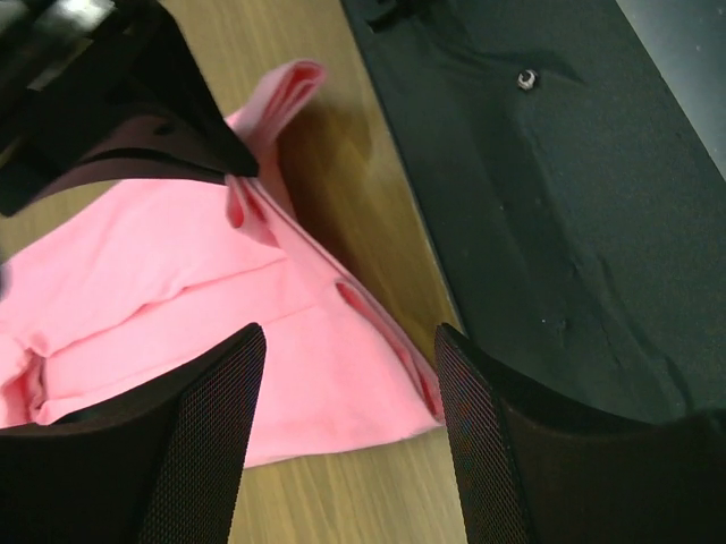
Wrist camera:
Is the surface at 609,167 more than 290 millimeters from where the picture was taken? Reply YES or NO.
NO
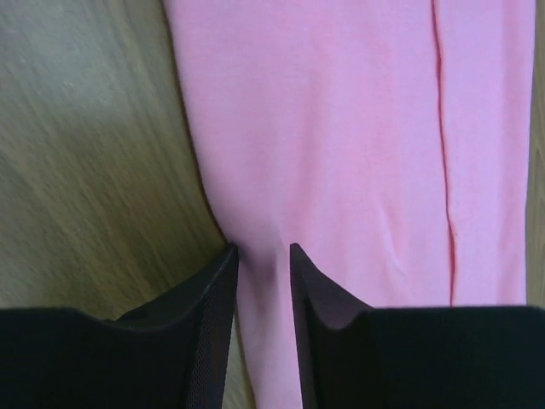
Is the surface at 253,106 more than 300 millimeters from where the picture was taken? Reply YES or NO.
NO
